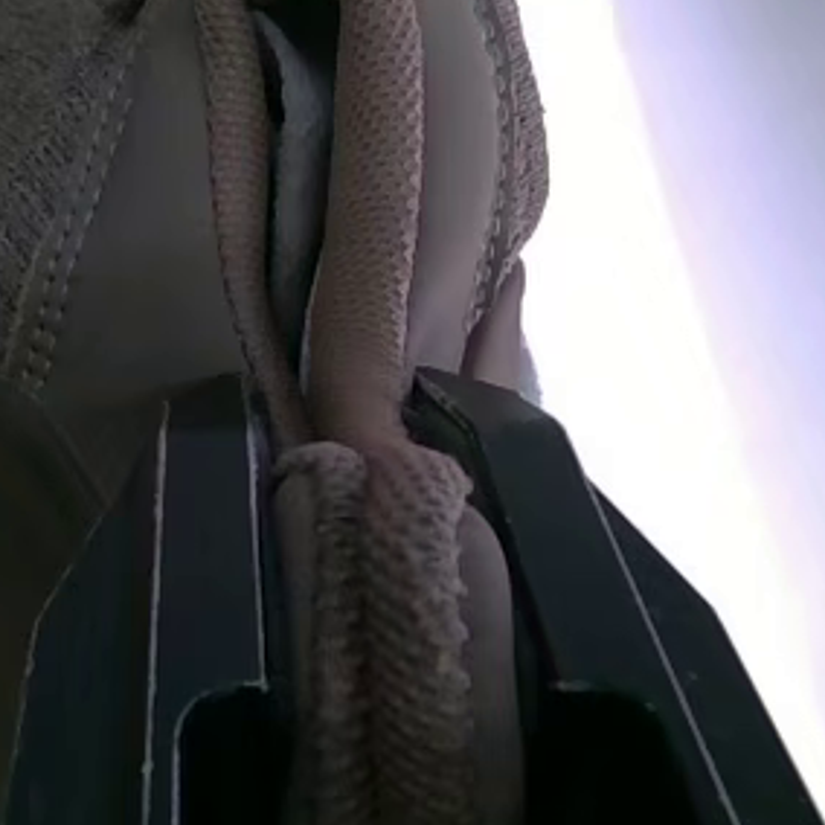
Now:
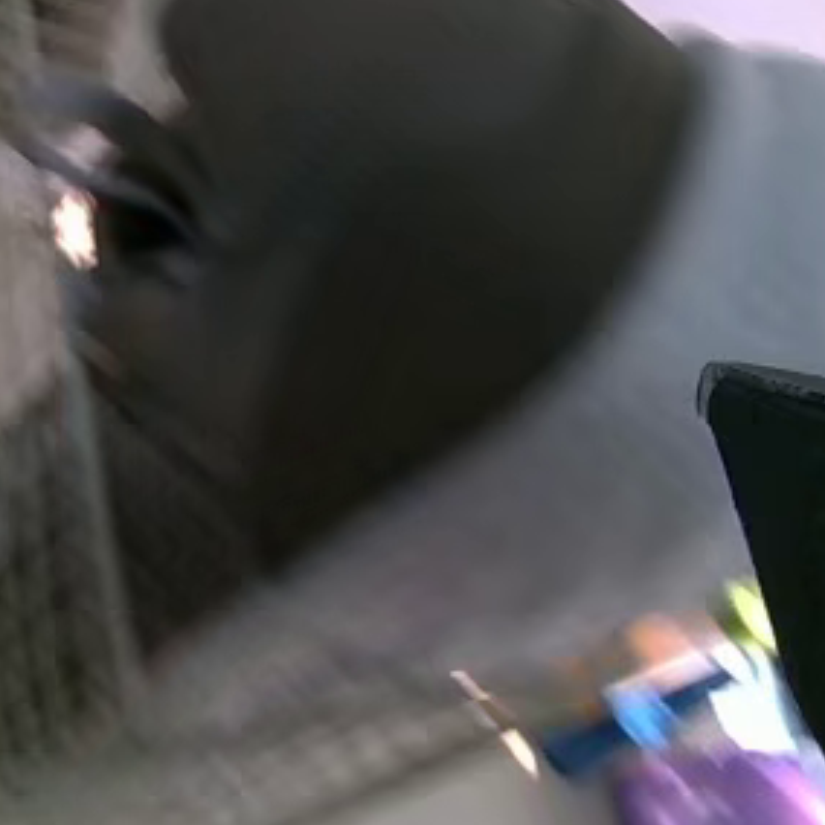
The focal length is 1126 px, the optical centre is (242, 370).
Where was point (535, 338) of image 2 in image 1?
moved
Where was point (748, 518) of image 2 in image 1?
on the gripper
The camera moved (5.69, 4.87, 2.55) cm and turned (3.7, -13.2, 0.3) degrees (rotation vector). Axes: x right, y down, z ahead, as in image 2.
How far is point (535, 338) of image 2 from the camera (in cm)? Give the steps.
Same point in image 1: it moved, so can't triangulate
Depth ~ 11.3 cm
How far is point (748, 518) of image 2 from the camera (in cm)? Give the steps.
Same point in image 1: it moves with the camera, so can't triangulate
Depth ~ 9.9 cm
